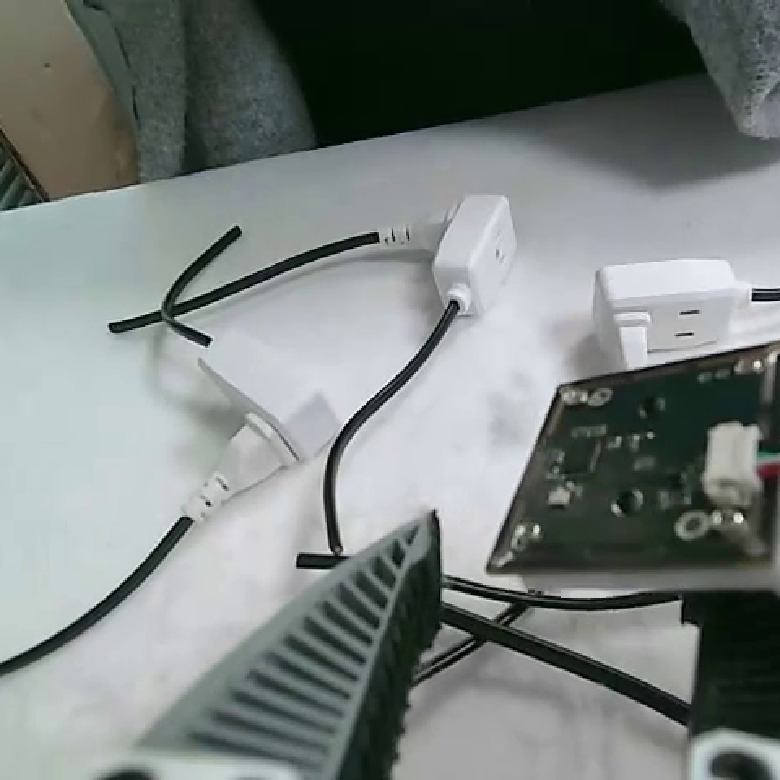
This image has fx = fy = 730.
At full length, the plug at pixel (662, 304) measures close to 49 mm.
